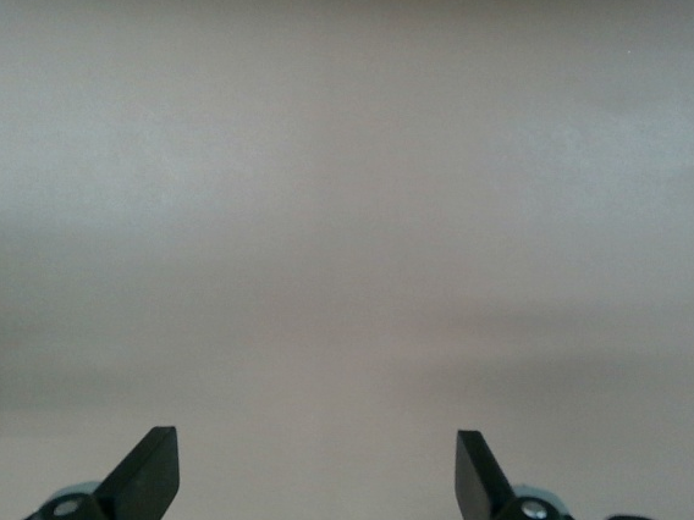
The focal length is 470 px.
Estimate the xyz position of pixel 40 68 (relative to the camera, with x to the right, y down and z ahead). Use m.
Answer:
(-0.346, -0.216, 0.539)

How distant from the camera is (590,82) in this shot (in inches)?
21.53

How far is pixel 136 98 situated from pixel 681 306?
69.5cm

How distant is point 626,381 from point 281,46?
0.577 metres

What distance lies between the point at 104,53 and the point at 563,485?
2.484 feet

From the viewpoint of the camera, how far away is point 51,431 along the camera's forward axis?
1.876 feet

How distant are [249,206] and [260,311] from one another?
0.409 feet

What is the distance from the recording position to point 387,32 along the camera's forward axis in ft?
1.772

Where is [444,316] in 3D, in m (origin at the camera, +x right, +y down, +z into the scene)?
(0.117, 0.069, 0.567)

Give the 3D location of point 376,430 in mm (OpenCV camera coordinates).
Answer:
(37, 210, 577)

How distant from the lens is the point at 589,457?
582 mm

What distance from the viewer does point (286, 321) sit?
565mm

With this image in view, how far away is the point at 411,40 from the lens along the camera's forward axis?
54.1 centimetres

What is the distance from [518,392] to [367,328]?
20.4 cm

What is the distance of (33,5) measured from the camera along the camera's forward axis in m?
0.534

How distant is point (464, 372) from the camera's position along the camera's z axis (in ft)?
1.878

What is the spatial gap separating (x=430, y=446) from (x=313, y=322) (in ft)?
0.697

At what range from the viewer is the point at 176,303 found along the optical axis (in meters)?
0.562
